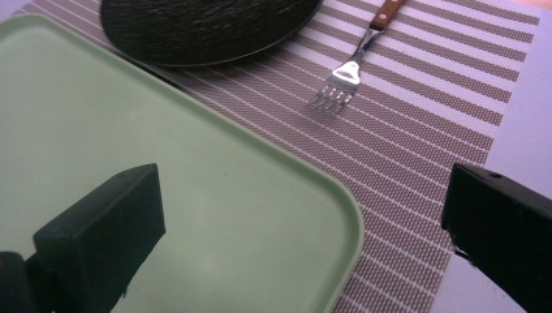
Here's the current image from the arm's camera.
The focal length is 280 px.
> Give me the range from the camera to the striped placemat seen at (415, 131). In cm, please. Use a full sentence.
From where the picture was taken, the striped placemat seen at (415, 131) is about 19.5 centimeters away.
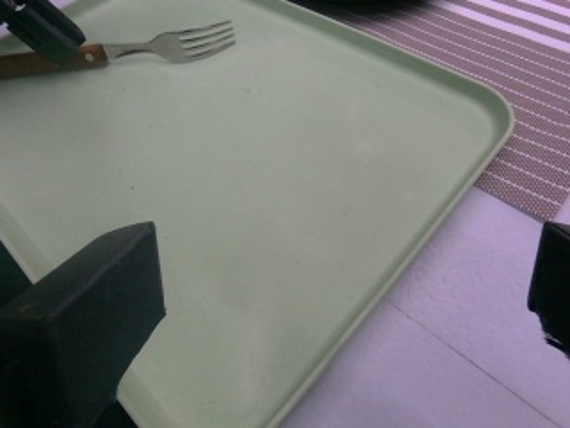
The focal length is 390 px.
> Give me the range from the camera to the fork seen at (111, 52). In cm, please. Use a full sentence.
From where the picture was taken, the fork seen at (111, 52) is about 32.4 centimeters away.
